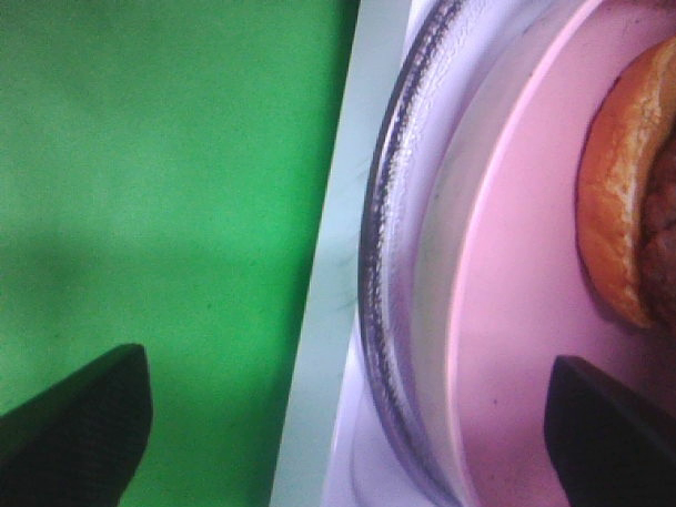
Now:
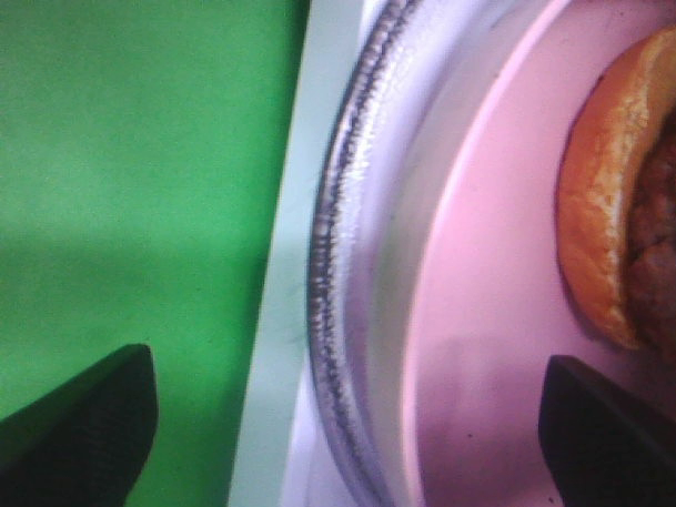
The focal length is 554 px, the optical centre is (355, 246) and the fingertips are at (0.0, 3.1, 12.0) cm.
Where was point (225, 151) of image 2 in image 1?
[279, 143]
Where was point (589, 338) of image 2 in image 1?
[605, 321]
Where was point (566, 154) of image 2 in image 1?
[586, 148]
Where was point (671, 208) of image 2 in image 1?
out of view
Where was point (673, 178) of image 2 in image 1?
out of view
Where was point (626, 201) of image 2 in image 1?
[640, 189]
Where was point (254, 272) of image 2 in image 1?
[303, 264]
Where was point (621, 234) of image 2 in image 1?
[635, 219]
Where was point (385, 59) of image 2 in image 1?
[429, 59]
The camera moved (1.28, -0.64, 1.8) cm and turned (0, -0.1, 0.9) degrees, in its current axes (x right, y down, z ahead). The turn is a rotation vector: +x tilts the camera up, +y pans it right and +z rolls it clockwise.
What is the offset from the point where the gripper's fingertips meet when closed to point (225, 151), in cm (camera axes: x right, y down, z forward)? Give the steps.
Same point in image 1: (279, 143)
Lens distortion: small
Corrected for the turn = (279, 143) rotated by (0, 0.1, -0.9) degrees = (278, 144)
Disparity in x = 278 - 225 = 53 px
Pixels from centre = 278 - 355 = -77 px
Depth = (focal length * move right - pixels from centre * move ahead) / disparity = (554 * 1.28 - (-77) * 1.8) / 53 = (709.12 - (-138.6)) / 53 = 847.72 / 53 = 16.0 cm
Right of the camera = (x - centre x) * depth / focal length = (225 - 355) * 16.0 / 554 = -3.8 cm
Down from the camera = (y - centre y) * depth / focal length = (151 - 246) * 16.0 / 554 = -2.7 cm
Offset = (right, down, depth) - fingertips = (-3.8, -2.7, 16.0) - (0.0, 3.1, 12.0) = (-3.8, -5.8, 4.0) cm
Between the fingers? no
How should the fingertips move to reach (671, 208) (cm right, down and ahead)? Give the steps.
Same point in image 1: out of view, so can't triangulate
Depth by eye ≈ 14.3 cm
Right of the camera ≈ 8.0 cm
Down from the camera ≈ -1.0 cm
Offset = (right, down, depth) - fingertips = (8.0, -1.0, 14.3) - (0.0, 3.1, 12.0) = (8.0, -4.1, 2.3) cm
Between the fingers? no
